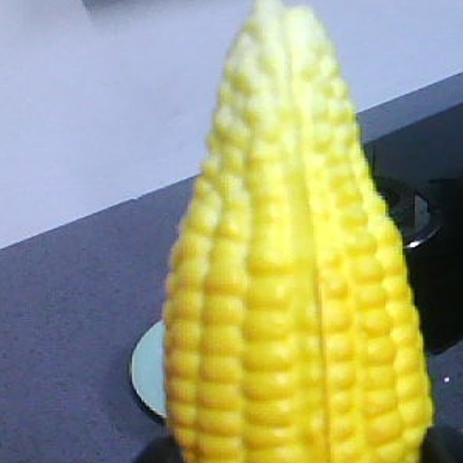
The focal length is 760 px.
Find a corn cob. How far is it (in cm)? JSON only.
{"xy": [299, 406], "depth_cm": 10.5}
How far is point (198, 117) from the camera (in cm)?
102.5
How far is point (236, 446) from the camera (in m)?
0.106
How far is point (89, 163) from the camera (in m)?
0.952
